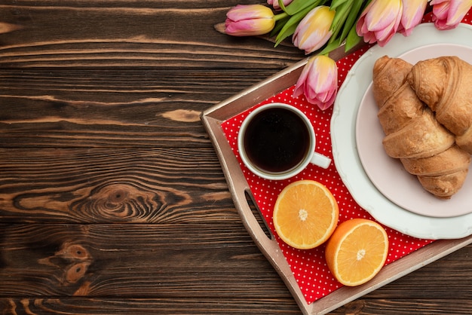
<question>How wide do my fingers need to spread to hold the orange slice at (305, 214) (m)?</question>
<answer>approximately 0.072 meters</answer>
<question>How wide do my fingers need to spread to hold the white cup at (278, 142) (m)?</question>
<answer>approximately 0.084 meters</answer>
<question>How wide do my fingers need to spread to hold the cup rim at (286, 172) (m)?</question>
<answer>approximately 0.084 meters</answer>
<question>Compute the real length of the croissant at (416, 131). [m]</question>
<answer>approximately 0.160 meters</answer>
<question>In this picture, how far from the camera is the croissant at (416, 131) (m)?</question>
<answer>approximately 0.667 meters</answer>
